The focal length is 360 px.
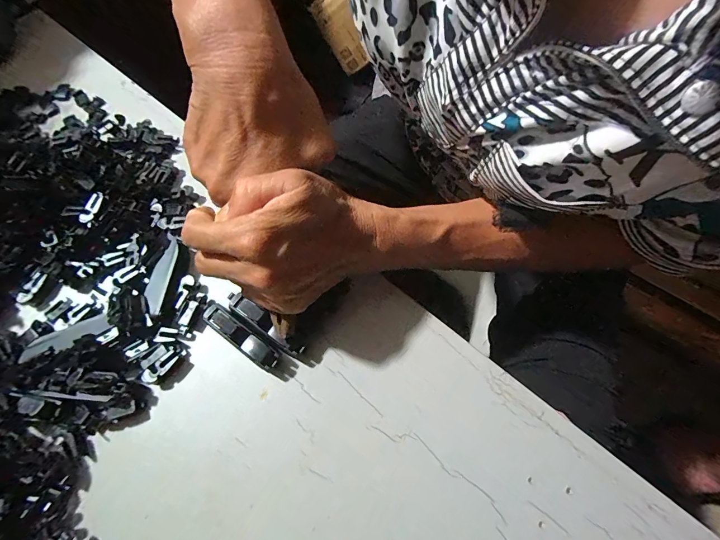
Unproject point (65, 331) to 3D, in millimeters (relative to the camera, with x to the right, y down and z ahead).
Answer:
(-212, 45, 257)

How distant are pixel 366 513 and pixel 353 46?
0.663m

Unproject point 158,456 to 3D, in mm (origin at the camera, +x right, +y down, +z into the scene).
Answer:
(-135, 125, 239)

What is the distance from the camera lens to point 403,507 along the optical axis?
0.221 metres

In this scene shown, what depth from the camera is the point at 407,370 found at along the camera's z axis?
25.3 cm

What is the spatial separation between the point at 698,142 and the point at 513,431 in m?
0.187

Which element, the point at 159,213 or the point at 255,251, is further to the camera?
the point at 159,213

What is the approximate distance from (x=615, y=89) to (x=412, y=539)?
0.259m

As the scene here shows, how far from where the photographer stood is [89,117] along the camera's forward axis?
36.1cm

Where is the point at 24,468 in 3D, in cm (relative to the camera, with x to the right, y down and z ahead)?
(-21.0, 12.4, 22.2)

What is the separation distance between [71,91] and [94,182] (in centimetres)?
15.7

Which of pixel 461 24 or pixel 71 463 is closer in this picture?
pixel 461 24

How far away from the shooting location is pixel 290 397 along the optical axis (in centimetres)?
24.9

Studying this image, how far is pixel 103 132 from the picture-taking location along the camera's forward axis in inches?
13.33

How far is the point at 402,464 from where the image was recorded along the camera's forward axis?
0.230m

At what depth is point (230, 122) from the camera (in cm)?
19.4

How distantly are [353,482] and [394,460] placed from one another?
0.030m

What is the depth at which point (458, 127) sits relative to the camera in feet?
0.676

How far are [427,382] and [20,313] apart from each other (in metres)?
0.319

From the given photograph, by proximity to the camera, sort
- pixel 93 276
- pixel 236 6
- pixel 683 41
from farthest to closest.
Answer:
1. pixel 93 276
2. pixel 236 6
3. pixel 683 41

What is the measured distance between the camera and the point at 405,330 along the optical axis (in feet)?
0.865

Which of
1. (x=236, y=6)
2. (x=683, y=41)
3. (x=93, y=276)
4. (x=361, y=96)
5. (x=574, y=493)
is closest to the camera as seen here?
(x=683, y=41)

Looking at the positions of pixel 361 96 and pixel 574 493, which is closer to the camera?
pixel 574 493
